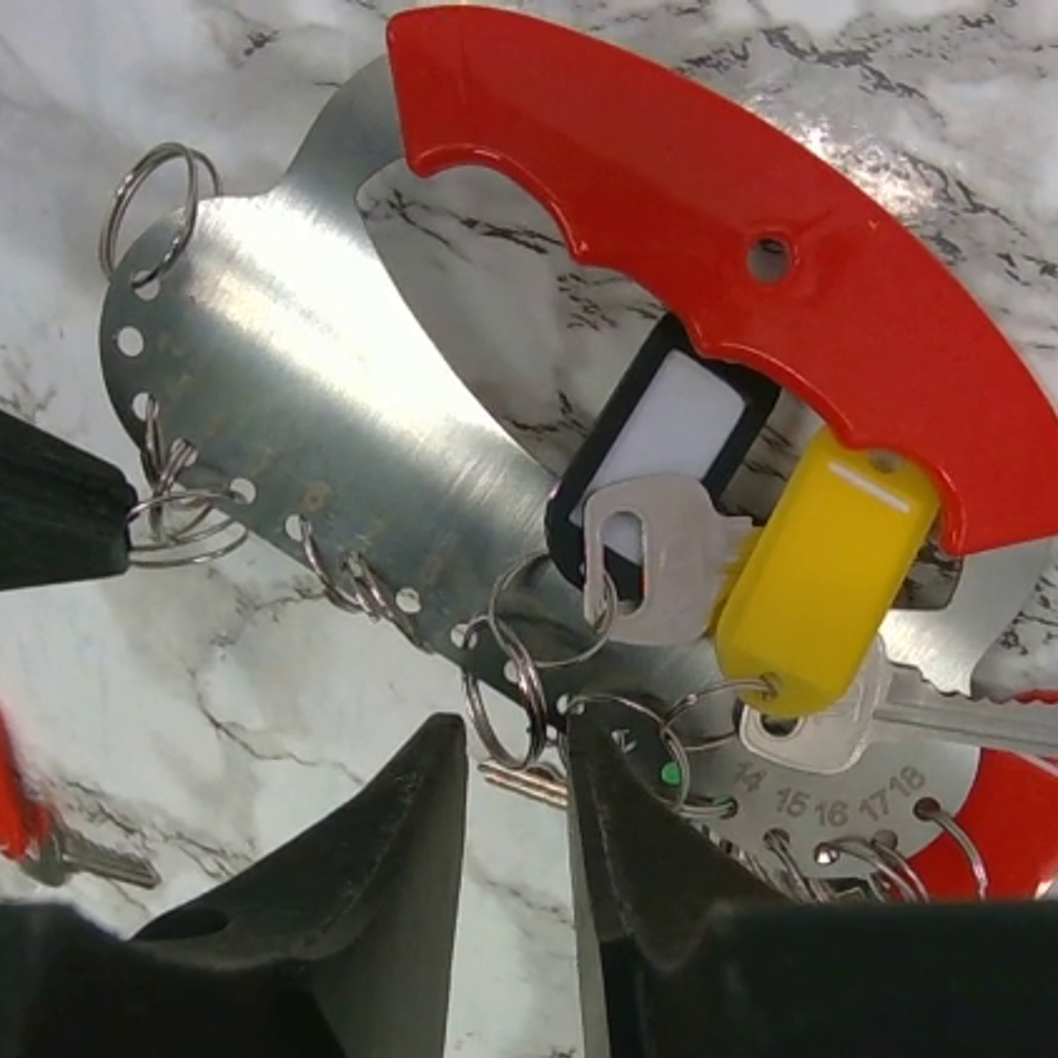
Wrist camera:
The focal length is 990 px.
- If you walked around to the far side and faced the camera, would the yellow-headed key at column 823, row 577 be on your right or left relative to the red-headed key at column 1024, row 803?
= right
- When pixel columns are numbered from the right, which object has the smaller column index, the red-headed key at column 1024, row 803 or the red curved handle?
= the red-headed key
